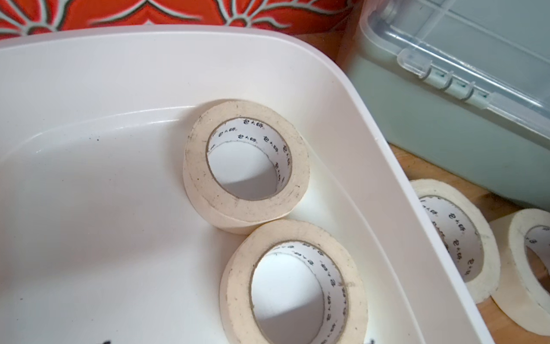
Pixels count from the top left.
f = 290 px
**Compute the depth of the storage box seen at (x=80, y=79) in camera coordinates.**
21.7cm

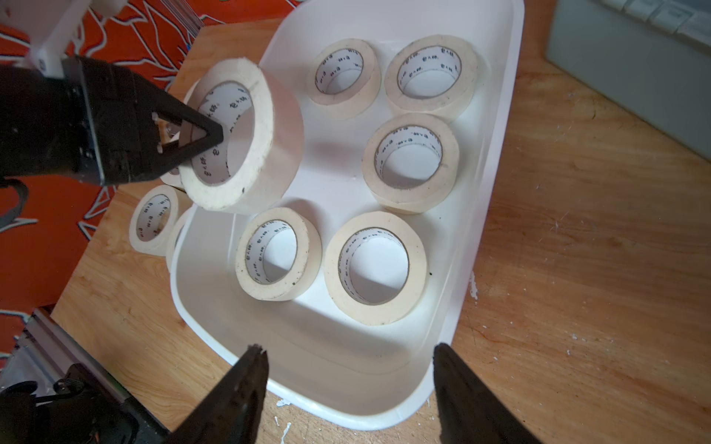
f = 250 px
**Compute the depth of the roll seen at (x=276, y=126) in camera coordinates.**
19.1cm

